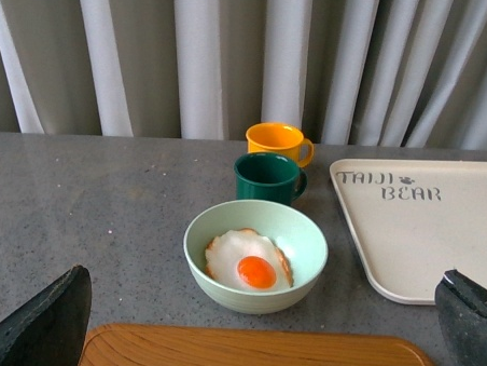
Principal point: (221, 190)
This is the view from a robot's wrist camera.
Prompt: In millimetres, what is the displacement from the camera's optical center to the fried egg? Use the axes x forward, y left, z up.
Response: (412, -23, -67)

